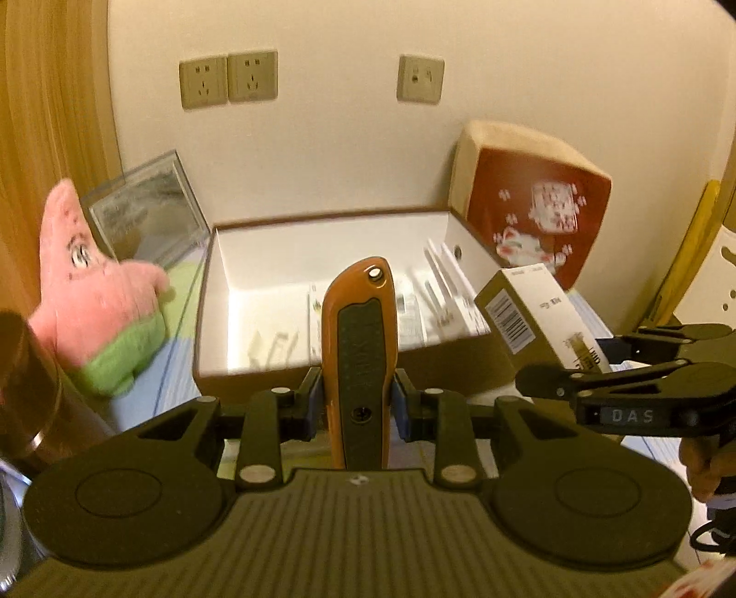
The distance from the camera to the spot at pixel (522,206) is 44.9 centimetres.
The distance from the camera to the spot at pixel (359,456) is 13.2 centimetres.
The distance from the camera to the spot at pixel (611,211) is 80.8 centimetres.
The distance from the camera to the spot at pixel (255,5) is 38.7 centimetres.
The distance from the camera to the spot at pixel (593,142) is 64.9 centimetres.
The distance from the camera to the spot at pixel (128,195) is 42.3 centimetres.
